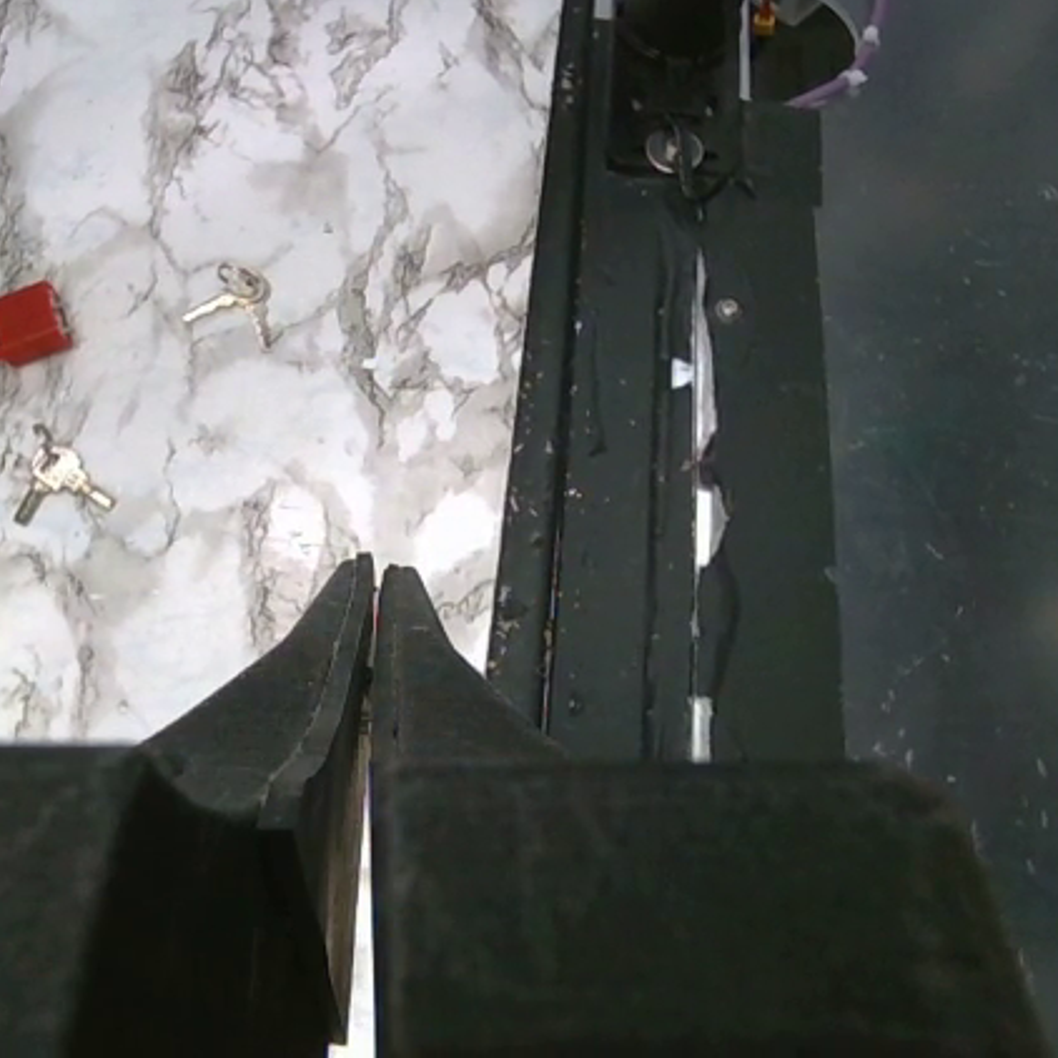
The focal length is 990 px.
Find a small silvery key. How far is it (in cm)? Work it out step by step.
Location: (53, 467)
Edge pixels: (30, 475), (105, 494)
Size in the image = √((105 − 30)² + (494 − 475)²) = 77 px
Physical size ≈ 3.7 cm
Distance from the camera = focal length × physical size ÷ size in the image = 990 × 3.7 ÷ 77 = 47.6 cm
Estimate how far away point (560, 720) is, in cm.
41.4
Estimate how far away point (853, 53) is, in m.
0.555
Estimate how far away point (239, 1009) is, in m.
0.057
